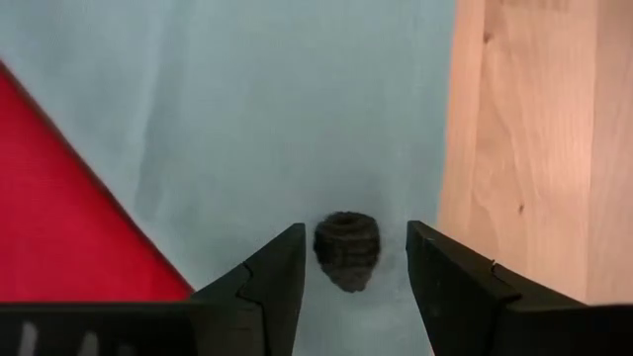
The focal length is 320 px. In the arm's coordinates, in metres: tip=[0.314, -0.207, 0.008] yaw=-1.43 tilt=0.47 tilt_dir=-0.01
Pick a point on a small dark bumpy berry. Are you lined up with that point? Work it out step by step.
Small dark bumpy berry: at (346, 232)
Where the gripper would land: (349, 237)
Offset right in the picture ≈ -0.002 m
Offset up in the picture ≈ 0.002 m
Picture right, in the arm's axes = (cos(yaw), sin(yaw)) = (cos(-1.43), sin(-1.43)) = (0.140, -0.990)
Picture up, in the arm's axes = (-sin(yaw), cos(yaw)) = (0.990, 0.140)
Move = offset right × picture right + offset up × picture up = -0.002 × (0.140, -0.990) + 0.002 × (0.990, 0.140) = (0.002, 0.002) m
Goal = tip + move = (0.314, -0.207) + (0.002, 0.002) = (0.316, -0.205) m
Length of the move = √(0.002² + 0.002²) = 0.003 m
Lined up (within 0.02 m)? 0.003 < 0.02, so yes
